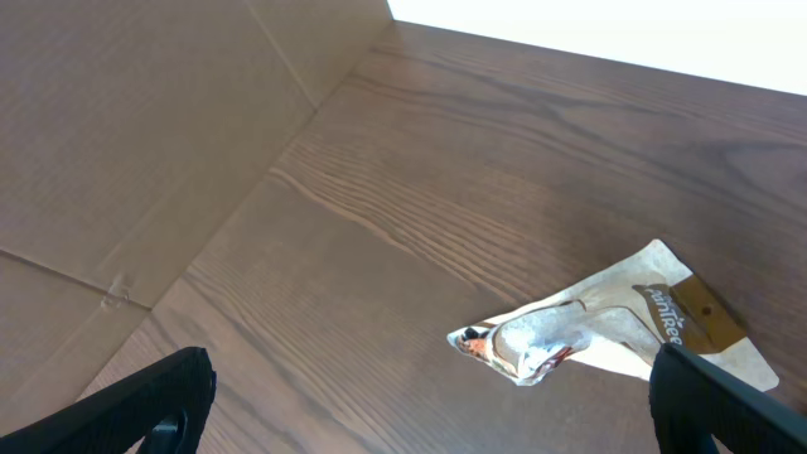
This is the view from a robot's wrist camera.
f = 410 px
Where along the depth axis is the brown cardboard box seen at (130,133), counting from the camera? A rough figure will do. 455 mm
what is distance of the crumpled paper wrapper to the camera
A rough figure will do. 326 mm
